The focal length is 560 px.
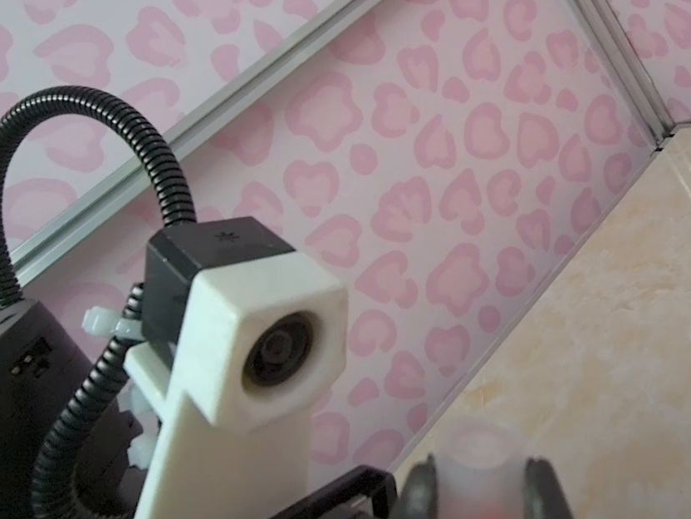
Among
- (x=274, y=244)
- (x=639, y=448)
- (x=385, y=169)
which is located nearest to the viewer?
(x=274, y=244)

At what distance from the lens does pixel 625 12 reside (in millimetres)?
674

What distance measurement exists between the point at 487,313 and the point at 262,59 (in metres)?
0.411

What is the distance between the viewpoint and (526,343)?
61.6 centimetres

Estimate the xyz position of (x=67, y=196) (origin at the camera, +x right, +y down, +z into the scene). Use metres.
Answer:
(-0.264, -0.064, 0.627)

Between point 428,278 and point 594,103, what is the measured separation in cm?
34.2

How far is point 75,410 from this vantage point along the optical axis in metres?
0.187

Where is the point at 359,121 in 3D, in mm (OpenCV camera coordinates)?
(19, -157, 676)

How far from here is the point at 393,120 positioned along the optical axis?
2.248 feet

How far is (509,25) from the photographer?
0.699m

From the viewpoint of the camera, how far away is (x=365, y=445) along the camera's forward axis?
2.401 feet

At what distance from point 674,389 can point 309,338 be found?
15.75 inches

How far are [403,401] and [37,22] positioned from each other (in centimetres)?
55.0

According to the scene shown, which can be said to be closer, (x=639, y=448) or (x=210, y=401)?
(x=210, y=401)

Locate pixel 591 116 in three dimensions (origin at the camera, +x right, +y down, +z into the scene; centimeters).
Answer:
(35.7, -19.3, 74.3)

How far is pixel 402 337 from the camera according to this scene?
72.6 cm

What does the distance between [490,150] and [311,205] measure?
24.5cm

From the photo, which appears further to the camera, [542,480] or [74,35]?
[74,35]

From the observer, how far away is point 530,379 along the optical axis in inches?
22.54

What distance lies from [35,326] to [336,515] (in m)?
0.114

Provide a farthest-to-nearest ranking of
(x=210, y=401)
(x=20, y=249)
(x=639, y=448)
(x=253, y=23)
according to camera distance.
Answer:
(x=253, y=23) > (x=20, y=249) > (x=639, y=448) > (x=210, y=401)

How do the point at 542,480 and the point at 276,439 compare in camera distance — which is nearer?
the point at 542,480

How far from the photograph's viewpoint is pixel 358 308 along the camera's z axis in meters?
0.708
